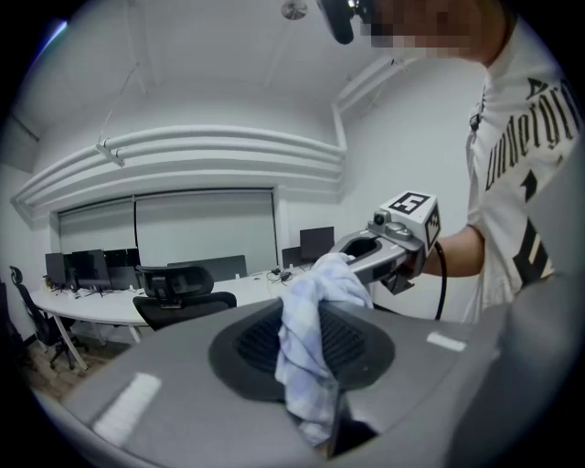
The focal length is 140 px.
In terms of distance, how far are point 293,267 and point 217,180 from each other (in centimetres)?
133.1

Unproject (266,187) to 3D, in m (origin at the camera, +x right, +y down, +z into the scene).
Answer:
(-0.377, -0.583, 1.764)

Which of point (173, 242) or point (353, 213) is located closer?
point (173, 242)

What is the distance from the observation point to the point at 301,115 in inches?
66.38

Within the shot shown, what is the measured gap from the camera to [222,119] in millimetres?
1246

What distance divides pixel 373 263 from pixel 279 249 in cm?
166.6

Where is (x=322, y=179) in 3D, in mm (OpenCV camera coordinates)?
(402, -771, 1948)

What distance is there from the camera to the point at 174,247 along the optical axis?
1319 millimetres

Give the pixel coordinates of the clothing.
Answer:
(311, 348)

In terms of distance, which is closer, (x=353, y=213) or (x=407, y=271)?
(x=407, y=271)

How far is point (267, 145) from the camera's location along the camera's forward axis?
1.181 m

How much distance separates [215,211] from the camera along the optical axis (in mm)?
1521

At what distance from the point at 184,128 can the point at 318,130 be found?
1802mm

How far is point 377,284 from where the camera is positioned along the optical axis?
1610 mm

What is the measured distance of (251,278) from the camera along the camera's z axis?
137.9 centimetres

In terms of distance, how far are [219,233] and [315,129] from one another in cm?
201.0

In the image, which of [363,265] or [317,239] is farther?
[317,239]

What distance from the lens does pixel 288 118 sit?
1.602 metres
